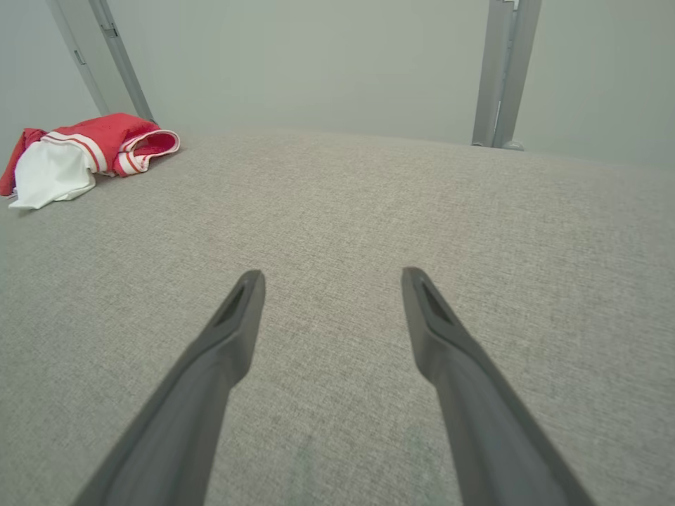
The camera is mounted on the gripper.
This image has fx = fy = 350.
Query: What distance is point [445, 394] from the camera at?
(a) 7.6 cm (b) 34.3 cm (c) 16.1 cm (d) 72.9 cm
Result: (a) 7.6 cm
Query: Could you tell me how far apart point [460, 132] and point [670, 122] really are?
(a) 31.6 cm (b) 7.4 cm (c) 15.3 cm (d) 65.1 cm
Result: (a) 31.6 cm
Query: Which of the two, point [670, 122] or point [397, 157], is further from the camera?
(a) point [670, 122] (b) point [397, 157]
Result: (a) point [670, 122]
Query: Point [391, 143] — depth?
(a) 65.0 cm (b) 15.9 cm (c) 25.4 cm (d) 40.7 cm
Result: (d) 40.7 cm
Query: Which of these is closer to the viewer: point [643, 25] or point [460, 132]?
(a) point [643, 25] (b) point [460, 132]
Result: (a) point [643, 25]
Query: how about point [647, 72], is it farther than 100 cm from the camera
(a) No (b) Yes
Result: (a) No
